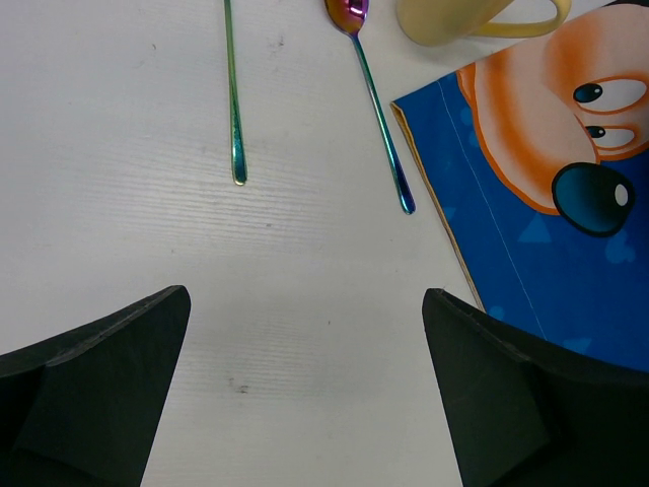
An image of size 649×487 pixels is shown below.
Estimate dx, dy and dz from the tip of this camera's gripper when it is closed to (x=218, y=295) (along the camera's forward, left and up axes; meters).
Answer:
(0.155, 0.073, -0.018)

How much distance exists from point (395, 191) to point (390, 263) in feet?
0.198

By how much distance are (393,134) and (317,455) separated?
0.891 ft

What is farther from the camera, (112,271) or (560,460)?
(112,271)

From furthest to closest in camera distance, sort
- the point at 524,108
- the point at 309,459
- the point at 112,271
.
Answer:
the point at 524,108
the point at 309,459
the point at 112,271

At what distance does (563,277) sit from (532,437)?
13.59 inches

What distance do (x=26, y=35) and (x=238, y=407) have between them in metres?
0.310

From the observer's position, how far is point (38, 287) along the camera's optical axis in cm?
27.9

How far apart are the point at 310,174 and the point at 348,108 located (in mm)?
63

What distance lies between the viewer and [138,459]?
0.358ft

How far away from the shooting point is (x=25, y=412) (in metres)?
0.068

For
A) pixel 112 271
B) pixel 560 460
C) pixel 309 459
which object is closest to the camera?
pixel 560 460

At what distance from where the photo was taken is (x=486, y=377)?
0.093 m

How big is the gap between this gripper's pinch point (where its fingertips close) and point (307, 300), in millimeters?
171

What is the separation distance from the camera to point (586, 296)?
37.0 cm

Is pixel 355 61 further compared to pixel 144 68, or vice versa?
pixel 355 61

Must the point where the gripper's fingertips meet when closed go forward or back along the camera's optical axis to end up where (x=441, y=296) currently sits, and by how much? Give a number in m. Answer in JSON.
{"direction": "back", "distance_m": 0.020}

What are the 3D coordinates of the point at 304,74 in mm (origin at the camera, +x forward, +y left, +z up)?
(316, 13, 140)

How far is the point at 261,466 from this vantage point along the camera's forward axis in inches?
12.27

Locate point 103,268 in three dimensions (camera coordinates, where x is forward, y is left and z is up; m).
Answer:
(0.288, 0.158, -0.013)

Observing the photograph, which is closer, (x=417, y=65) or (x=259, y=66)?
(x=259, y=66)

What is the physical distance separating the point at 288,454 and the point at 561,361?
0.287m

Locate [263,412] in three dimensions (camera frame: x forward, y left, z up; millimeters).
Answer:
(312, 45, -128)

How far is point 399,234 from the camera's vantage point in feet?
1.093

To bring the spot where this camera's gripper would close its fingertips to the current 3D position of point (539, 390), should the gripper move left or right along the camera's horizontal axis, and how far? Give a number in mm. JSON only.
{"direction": "right", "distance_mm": 45}

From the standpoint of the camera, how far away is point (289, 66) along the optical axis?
314 millimetres

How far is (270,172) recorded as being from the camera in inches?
12.26
